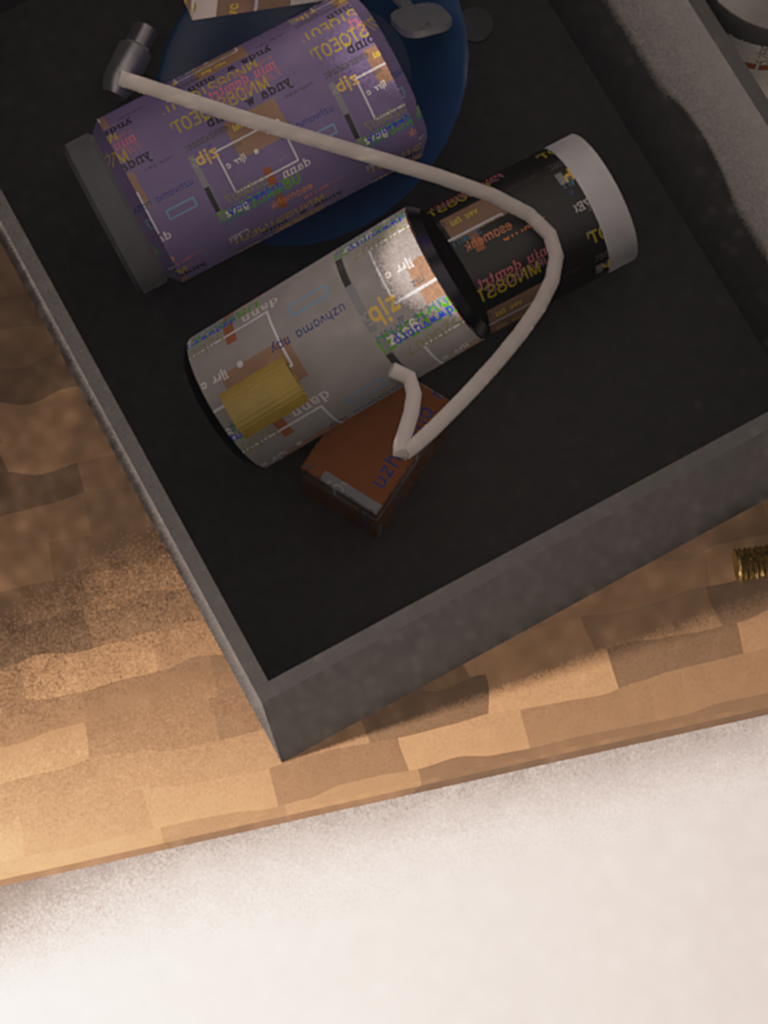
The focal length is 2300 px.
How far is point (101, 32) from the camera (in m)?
1.136
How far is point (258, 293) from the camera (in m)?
1.103
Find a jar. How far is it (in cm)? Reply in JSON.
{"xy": [239, 176], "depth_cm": 100.6}
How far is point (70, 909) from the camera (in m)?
1.724
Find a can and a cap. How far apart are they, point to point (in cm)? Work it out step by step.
Can: pixel (342, 332), depth: about 97.5 cm
Cap: pixel (264, 397), depth: about 96.0 cm
Gap across the image: about 4.3 cm
Depth gap = 97.5 - 96.0 = 1.5 cm
Distance = sqrt(gap across the image^2 + depth gap^2) = sqrt(4.3^2 + 1.5^2) = 4.6 cm
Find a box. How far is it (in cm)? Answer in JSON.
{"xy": [367, 463], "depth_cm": 103.2}
